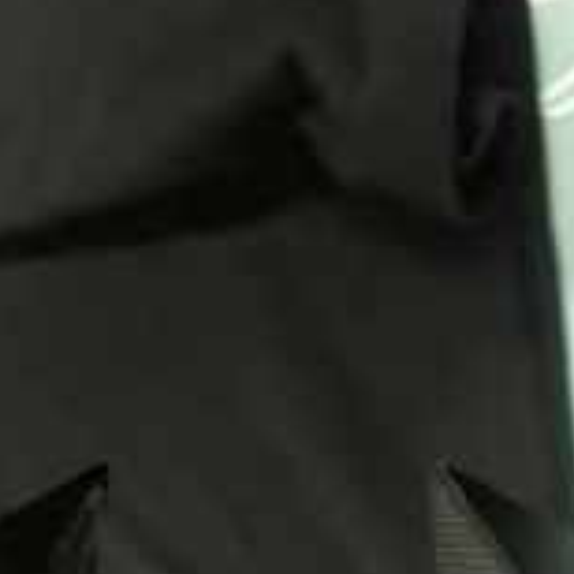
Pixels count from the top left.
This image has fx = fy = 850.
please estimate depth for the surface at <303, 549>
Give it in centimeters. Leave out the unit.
29.2
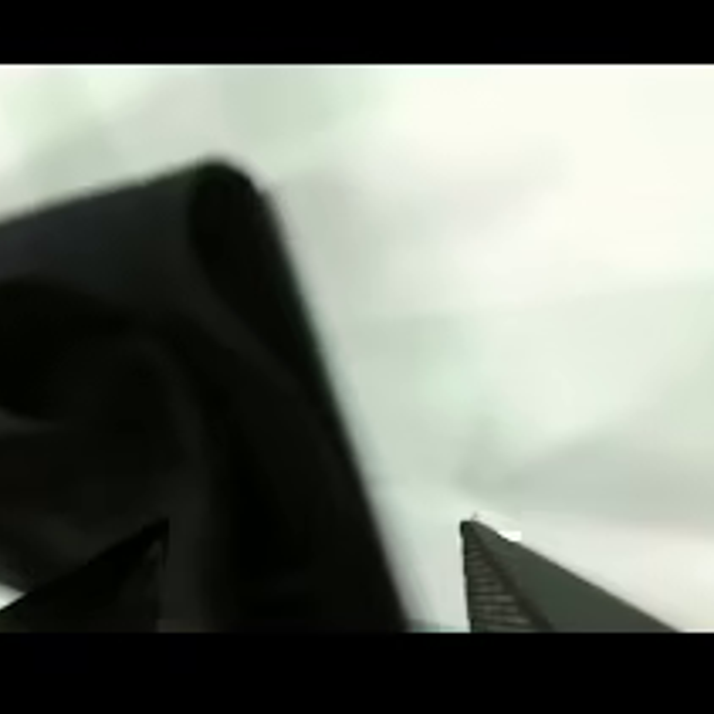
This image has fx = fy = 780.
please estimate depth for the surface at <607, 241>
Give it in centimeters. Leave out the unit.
14.7
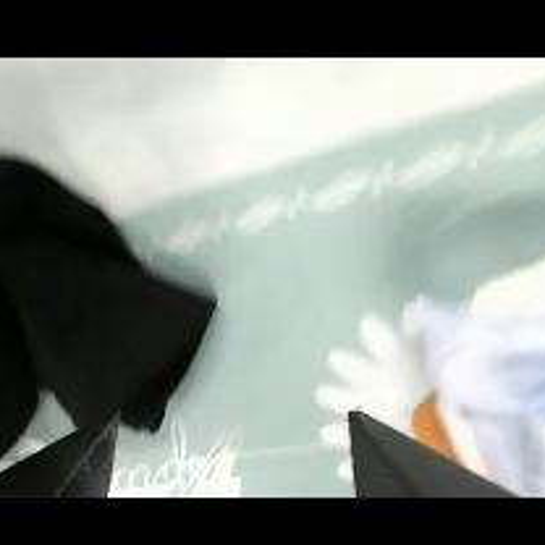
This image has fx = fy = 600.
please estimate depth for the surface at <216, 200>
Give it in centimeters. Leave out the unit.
27.6
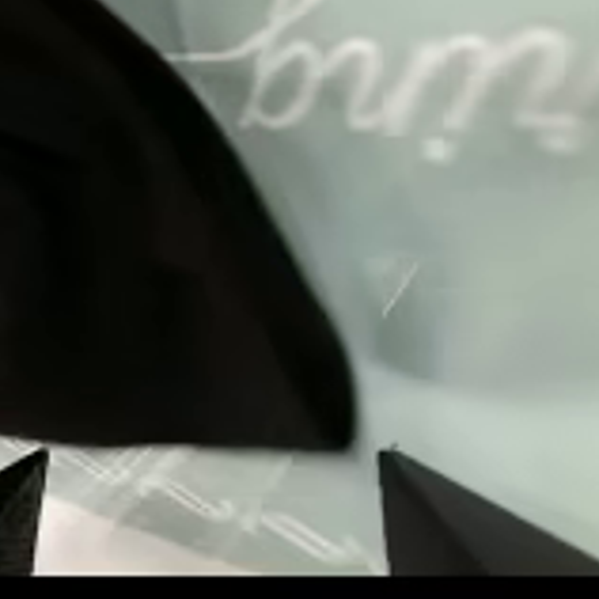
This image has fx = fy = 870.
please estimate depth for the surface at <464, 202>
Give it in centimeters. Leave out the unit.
16.6
